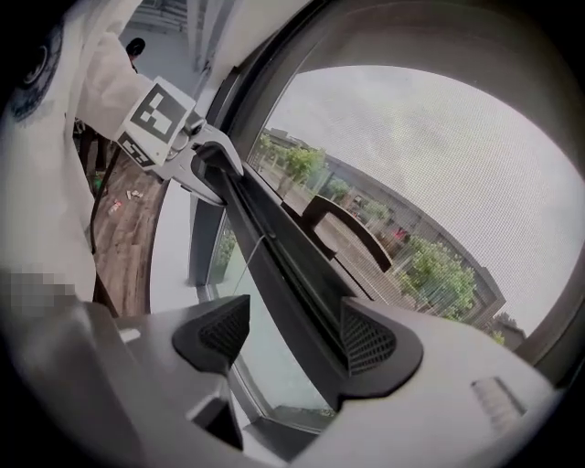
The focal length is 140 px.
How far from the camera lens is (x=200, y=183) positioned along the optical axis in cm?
17.4

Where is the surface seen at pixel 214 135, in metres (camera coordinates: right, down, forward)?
(-0.119, -0.143, 0.167)

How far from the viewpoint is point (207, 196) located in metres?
0.19

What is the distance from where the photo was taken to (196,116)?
12.4 centimetres

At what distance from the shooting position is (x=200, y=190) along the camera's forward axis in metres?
0.18

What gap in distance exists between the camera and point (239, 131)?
1.146 ft

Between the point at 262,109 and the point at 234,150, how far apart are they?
0.796ft

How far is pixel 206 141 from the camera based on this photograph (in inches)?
6.28

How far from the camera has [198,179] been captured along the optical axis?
17.1cm

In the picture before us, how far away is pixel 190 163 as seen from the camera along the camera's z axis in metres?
0.15

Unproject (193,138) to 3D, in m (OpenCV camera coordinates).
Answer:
(-0.136, -0.126, 0.142)
